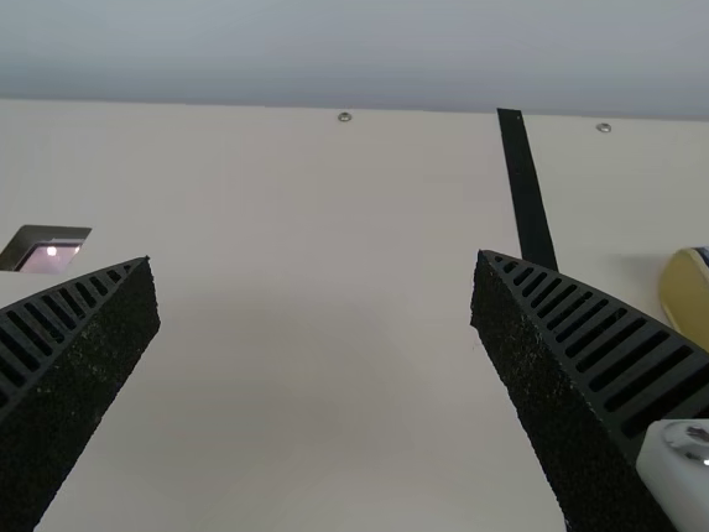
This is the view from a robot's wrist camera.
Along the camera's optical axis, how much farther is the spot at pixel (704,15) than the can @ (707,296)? ~16.9 centimetres.
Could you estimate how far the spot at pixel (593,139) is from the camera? ~46.7 centimetres.
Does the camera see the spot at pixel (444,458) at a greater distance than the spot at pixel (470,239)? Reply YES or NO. NO.
